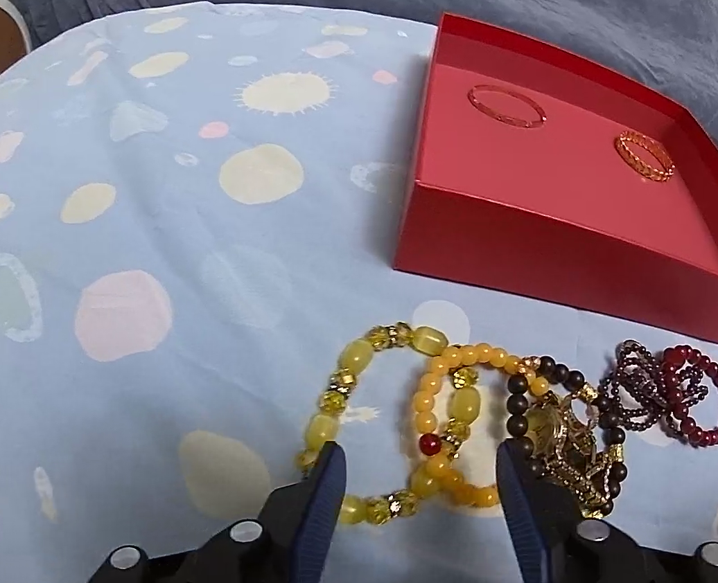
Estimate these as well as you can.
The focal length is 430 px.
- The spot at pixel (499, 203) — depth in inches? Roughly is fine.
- Approximately 6 inches
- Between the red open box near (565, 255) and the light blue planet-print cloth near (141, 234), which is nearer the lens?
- The red open box
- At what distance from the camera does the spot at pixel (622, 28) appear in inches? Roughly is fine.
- Approximately 31 inches
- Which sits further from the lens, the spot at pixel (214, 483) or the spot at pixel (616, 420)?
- The spot at pixel (616, 420)
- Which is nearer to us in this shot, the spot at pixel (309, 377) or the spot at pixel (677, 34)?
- The spot at pixel (309, 377)
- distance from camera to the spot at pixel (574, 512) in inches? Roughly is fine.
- Approximately 3 inches
